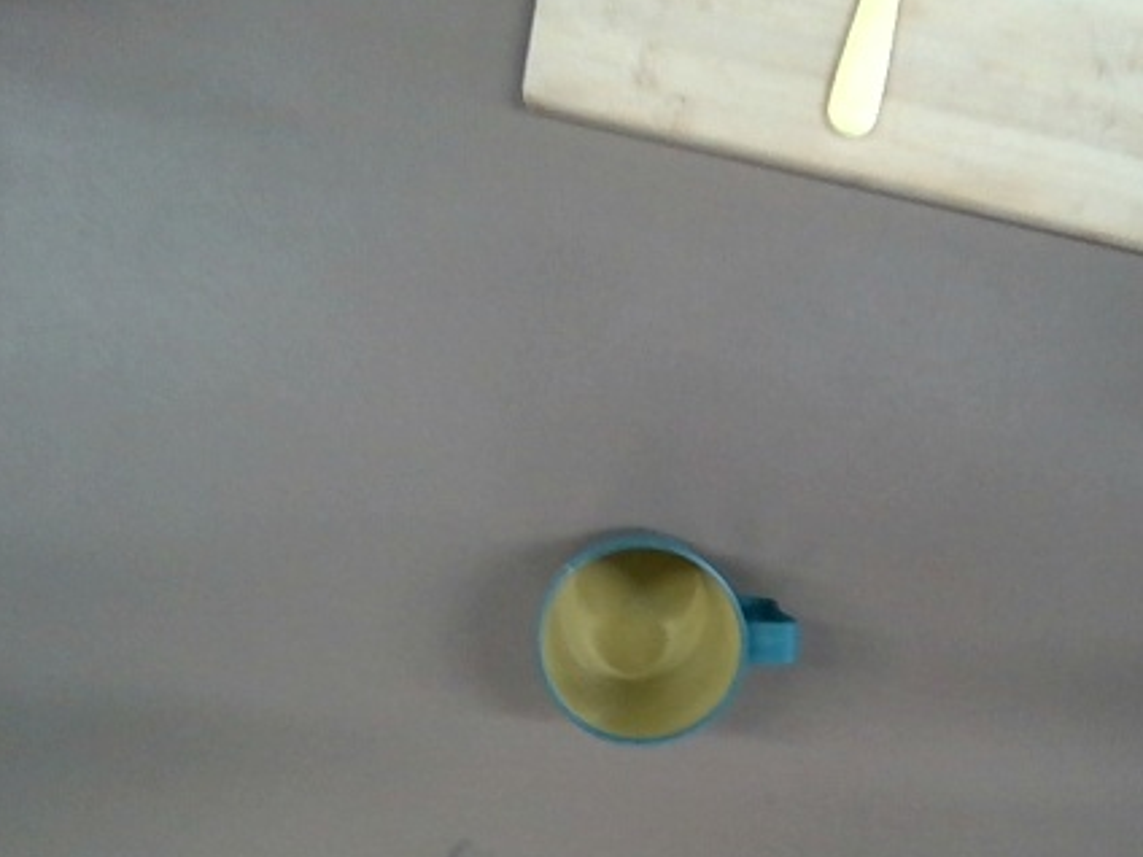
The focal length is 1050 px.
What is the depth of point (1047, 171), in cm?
48.3
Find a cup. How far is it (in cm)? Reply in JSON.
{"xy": [648, 637], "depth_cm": 49.9}
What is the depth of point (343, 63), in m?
0.456
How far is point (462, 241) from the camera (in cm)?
47.2
